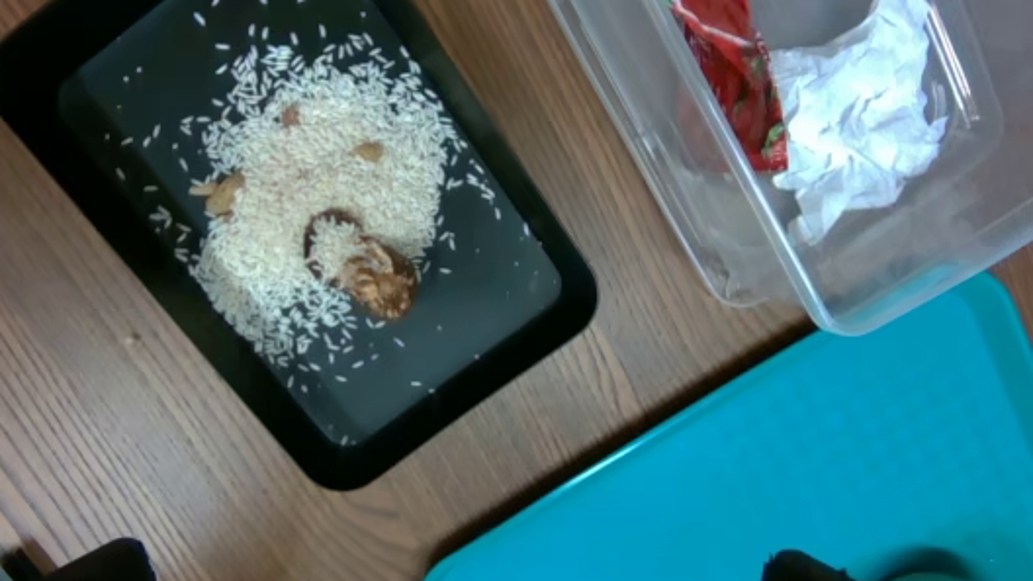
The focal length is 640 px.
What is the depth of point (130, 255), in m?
0.33
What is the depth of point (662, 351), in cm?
38.1
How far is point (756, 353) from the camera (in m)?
0.39
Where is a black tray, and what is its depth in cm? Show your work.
Location: (503, 310)
Edge pixels: (149, 286), (454, 67)
Size in pixels = sqrt((454 - 149)**2 + (286 - 67)**2) = 375 px
Actual size ~ 19.9 cm
Depth = focal length * actual size / size in pixels = 640 * 19.9 / 375 = 34.0 cm
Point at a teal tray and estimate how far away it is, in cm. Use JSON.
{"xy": [877, 456], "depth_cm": 40.6}
